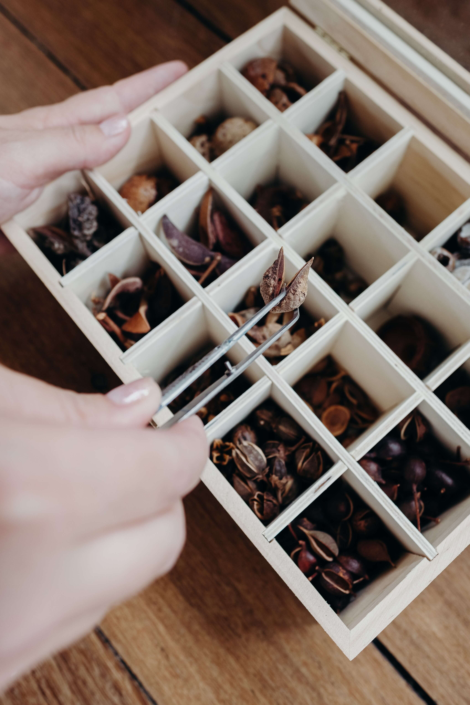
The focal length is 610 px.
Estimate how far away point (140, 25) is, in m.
0.33
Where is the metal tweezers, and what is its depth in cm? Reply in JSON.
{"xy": [216, 356], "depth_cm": 20.3}
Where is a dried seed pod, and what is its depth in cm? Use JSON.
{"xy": [207, 221], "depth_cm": 26.2}
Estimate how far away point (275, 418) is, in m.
0.25
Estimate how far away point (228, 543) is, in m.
0.27
